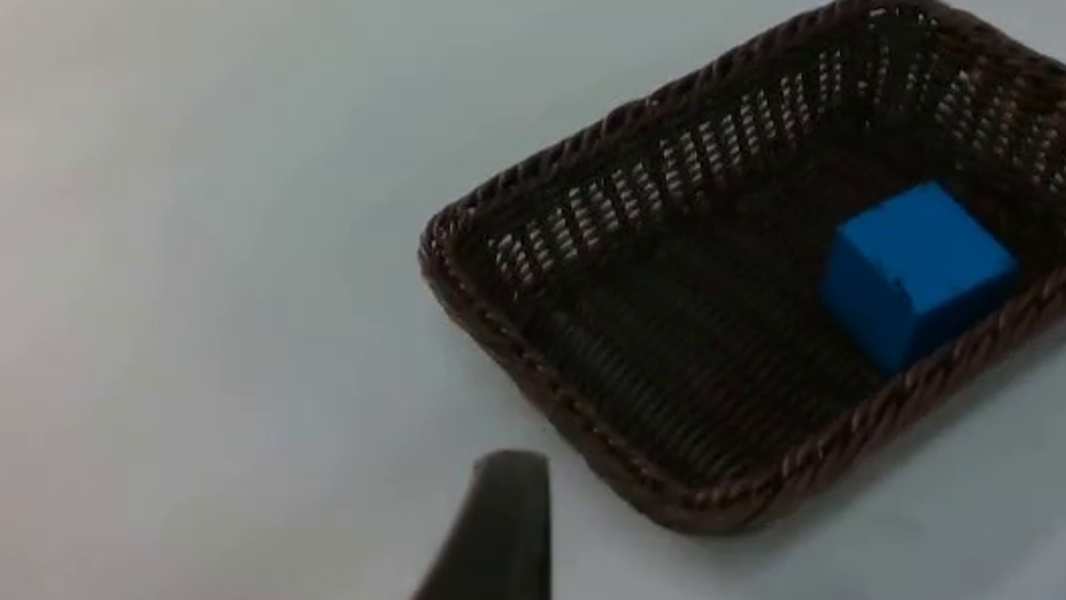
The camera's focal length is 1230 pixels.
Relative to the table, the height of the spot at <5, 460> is 0.00 metres.
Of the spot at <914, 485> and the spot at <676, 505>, the spot at <676, 505> is higher.
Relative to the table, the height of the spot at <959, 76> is 0.05 metres.
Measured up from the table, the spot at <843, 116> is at 0.02 metres.
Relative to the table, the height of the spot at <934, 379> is 0.07 metres.
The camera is 0.44 metres above the table.
